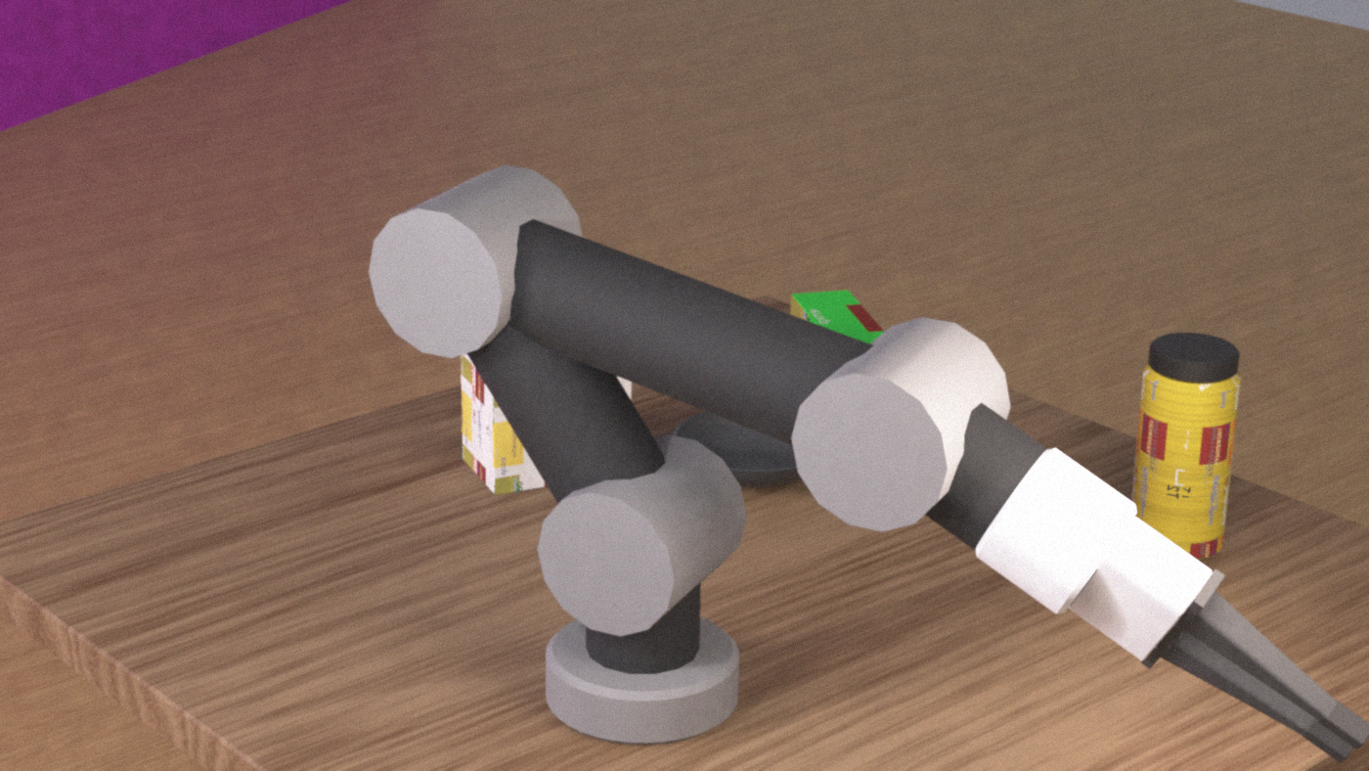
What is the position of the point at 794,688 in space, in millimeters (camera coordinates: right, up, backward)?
(66, -181, -1464)

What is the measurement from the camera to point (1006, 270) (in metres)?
4.59

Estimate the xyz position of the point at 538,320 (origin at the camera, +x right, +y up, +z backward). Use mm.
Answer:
(-80, 36, -1351)

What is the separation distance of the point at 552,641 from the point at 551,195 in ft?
0.86

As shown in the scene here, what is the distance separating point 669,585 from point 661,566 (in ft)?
0.04

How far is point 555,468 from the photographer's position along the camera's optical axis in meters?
1.38

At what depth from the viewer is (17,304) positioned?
4.34 metres

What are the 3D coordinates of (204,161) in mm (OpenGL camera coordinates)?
(-1007, 469, -5154)

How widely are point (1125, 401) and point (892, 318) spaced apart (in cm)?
51.2

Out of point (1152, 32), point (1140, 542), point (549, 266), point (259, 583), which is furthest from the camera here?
point (1152, 32)

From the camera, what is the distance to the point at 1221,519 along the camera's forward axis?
1625mm

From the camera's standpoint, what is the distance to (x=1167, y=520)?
1615mm

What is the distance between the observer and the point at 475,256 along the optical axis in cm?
134.0

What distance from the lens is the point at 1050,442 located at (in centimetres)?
181.6

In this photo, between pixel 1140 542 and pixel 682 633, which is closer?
pixel 1140 542

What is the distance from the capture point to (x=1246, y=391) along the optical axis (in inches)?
159.29

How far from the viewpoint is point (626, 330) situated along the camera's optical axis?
1.32 meters

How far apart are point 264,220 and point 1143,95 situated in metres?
2.16

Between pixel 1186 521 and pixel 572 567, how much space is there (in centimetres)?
45.6

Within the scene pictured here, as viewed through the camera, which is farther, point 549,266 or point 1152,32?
point 1152,32

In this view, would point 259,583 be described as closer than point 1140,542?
No

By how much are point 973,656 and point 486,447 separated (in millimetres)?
399

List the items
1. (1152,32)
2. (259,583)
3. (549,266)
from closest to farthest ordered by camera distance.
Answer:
1. (549,266)
2. (259,583)
3. (1152,32)
